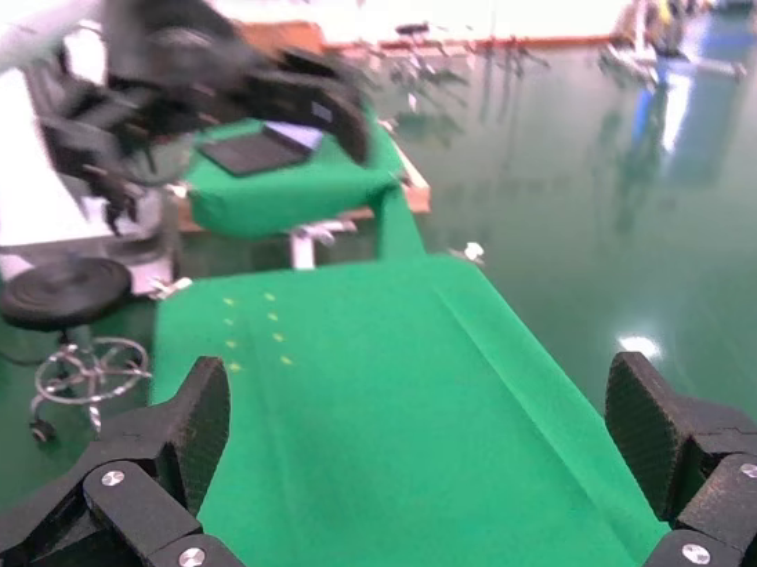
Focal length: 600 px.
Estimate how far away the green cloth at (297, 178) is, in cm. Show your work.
Physical size ≈ 51.3 cm
Endpoints: (190, 201), (399, 158)
Size in the image = √((399 − 190)² + (201 − 158)²) = 213 px
Distance = focal length × physical size / size in the image = 600 × 51.3 / 213 = 144.5 cm
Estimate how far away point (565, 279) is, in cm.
210.5
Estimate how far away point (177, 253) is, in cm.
205.3
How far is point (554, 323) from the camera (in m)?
1.90
